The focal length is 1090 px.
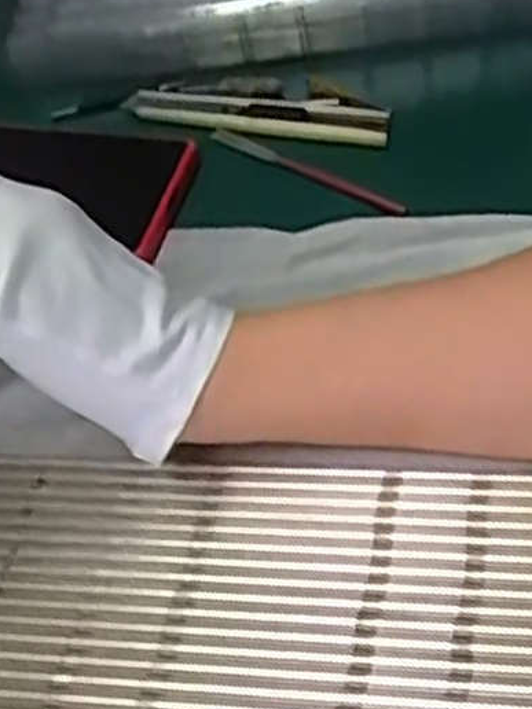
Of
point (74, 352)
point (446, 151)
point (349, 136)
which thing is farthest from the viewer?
point (446, 151)

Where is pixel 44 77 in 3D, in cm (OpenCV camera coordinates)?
(-10.5, -13.2, 52.8)

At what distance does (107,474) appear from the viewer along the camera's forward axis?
0.39 metres

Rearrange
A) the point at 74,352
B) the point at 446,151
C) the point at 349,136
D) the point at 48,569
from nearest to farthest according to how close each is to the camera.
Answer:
the point at 74,352 < the point at 48,569 < the point at 349,136 < the point at 446,151

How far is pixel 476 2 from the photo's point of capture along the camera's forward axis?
0.49m

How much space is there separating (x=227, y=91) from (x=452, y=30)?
10.9cm

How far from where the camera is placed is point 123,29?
525mm

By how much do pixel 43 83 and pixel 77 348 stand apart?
0.24m

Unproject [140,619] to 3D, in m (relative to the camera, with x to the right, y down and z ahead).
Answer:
(-0.039, 0.084, 0.351)

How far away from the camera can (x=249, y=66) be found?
0.51m

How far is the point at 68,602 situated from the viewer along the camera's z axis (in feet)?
1.18

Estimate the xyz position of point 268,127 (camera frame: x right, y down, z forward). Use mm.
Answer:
(1, -102, 489)

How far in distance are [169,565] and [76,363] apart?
7.7cm

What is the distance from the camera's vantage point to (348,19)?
0.49 metres

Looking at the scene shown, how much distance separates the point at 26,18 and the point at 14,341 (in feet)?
0.88

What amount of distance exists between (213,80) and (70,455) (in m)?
0.21

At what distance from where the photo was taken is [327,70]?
51.1 cm

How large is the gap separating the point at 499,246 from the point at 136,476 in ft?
0.54

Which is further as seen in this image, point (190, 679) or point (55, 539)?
point (55, 539)

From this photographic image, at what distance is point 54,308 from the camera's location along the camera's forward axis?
32.5 centimetres

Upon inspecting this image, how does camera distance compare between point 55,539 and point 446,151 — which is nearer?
point 55,539

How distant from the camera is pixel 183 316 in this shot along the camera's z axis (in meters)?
0.34

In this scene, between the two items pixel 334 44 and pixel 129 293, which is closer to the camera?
pixel 129 293
